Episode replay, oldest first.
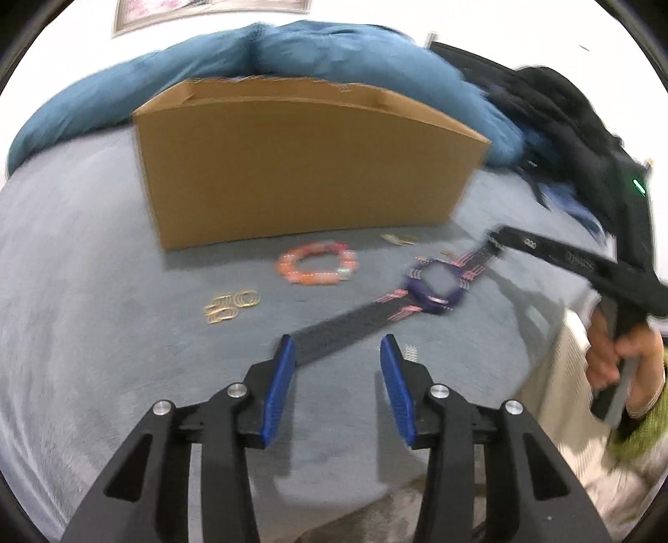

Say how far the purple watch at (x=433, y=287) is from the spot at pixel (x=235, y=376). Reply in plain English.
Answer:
A straight line from the purple watch at (x=433, y=287) to the spot at pixel (x=235, y=376) would be 14.8 cm long.
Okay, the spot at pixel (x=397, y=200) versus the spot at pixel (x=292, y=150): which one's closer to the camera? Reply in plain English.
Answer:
The spot at pixel (x=397, y=200) and the spot at pixel (x=292, y=150) differ in depth, and the closer of them is the spot at pixel (x=292, y=150).
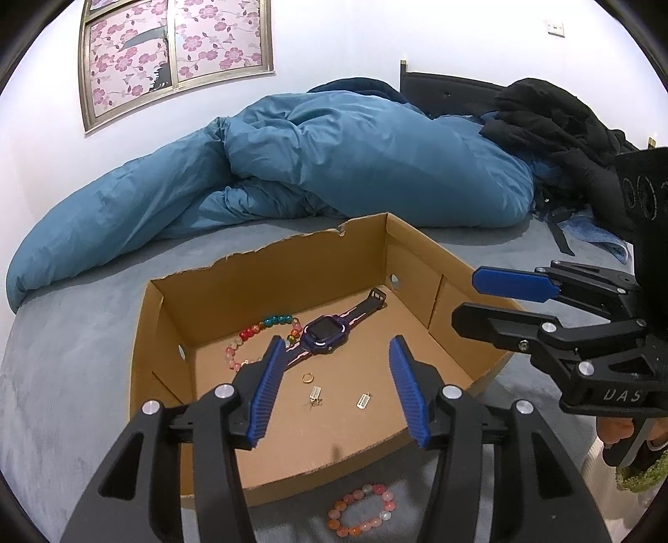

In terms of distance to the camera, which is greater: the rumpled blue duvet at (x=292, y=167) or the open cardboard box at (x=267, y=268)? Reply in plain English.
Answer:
Of the pair the rumpled blue duvet at (x=292, y=167) and the open cardboard box at (x=267, y=268), the one farther out is the rumpled blue duvet.
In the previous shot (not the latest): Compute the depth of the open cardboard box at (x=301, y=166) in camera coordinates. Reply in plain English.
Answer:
The open cardboard box at (x=301, y=166) sits 16.4 cm from the camera.
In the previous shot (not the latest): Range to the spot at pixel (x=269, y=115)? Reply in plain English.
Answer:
The spot at pixel (x=269, y=115) is at a depth of 12.7 cm.
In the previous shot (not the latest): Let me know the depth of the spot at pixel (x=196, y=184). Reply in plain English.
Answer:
The z-distance from the camera to the spot at pixel (x=196, y=184) is 14.5 cm.
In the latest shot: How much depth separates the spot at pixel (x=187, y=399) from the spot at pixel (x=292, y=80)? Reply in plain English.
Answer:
The offset in depth of the spot at pixel (x=292, y=80) relative to the spot at pixel (x=187, y=399) is 119.5 cm.
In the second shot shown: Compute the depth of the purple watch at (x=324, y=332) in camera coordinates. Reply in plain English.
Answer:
The camera sees the purple watch at (x=324, y=332) at a depth of 28.9 cm.
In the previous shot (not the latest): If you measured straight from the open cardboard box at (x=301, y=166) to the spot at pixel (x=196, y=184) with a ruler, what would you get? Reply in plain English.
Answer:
The 3D distance between the open cardboard box at (x=301, y=166) and the spot at pixel (x=196, y=184) comes to 7.3 cm.
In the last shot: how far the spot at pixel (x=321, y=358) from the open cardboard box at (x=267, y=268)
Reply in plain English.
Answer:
The distance of the spot at pixel (x=321, y=358) from the open cardboard box at (x=267, y=268) is about 11.7 cm.
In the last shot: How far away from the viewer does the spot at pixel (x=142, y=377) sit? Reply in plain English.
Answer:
The distance between the camera and the spot at pixel (x=142, y=377) comes out to 14.2 cm.
